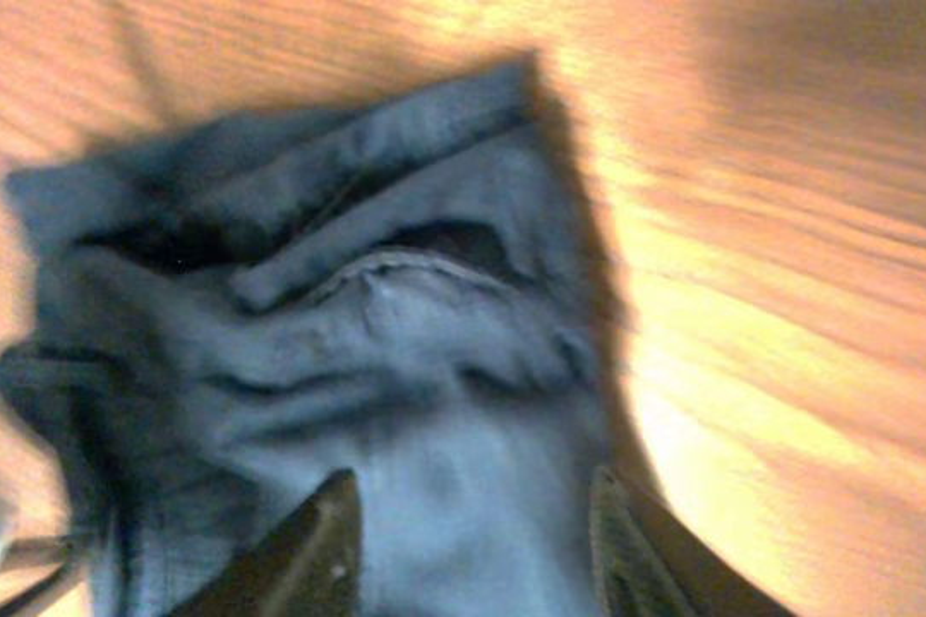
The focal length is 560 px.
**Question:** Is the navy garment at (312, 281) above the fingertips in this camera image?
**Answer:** Yes

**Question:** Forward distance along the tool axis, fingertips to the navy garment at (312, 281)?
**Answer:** Roughly 12.9 cm

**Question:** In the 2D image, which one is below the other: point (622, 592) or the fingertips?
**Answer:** Point (622, 592)

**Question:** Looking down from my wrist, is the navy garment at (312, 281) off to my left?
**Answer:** Yes

